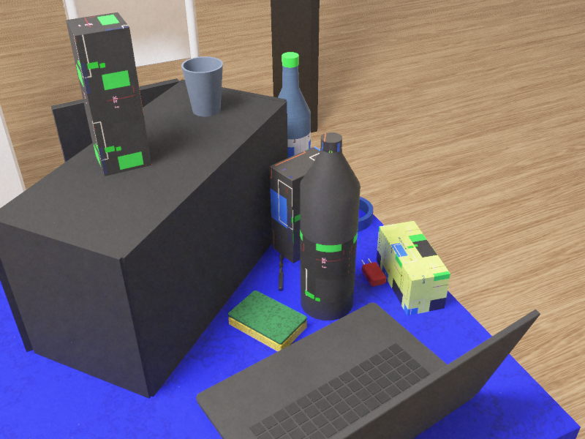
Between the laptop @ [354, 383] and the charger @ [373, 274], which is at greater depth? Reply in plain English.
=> Between the laptop @ [354, 383] and the charger @ [373, 274], the one lying at greater depth is the charger.
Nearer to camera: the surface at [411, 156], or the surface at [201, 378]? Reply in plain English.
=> Of the two, the surface at [411, 156] and the surface at [201, 378], the one nearest the camera is the surface at [201, 378].
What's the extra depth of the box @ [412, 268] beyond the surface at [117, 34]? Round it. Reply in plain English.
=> Taking the surface at [117, 34] as the reference, the box @ [412, 268] is farther away by 21 cm.
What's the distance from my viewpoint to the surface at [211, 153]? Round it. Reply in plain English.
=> From the lens, the surface at [211, 153] is about 97 cm away.
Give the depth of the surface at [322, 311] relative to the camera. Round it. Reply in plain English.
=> The camera sees the surface at [322, 311] at a depth of 103 cm.
